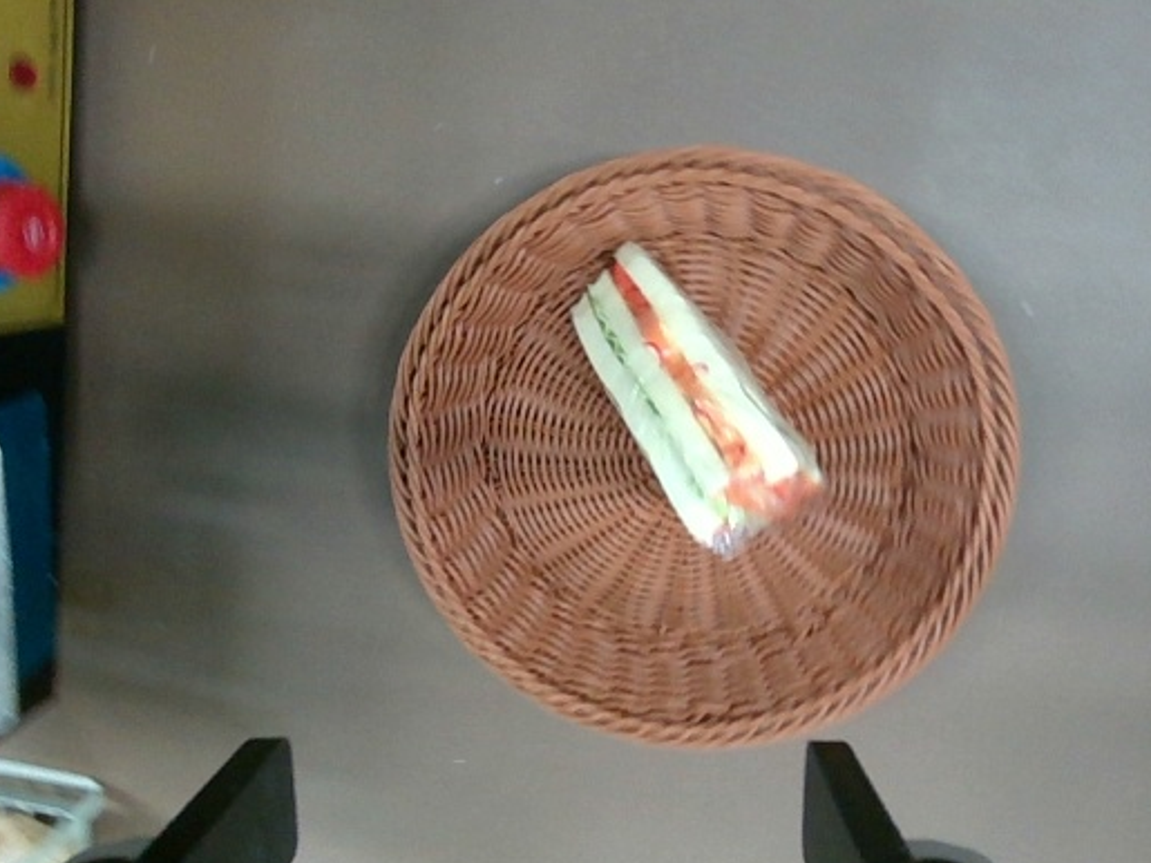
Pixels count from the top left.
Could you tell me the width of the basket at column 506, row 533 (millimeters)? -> ~291 millimeters.
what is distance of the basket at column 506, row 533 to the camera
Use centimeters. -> ~47.3 centimeters.
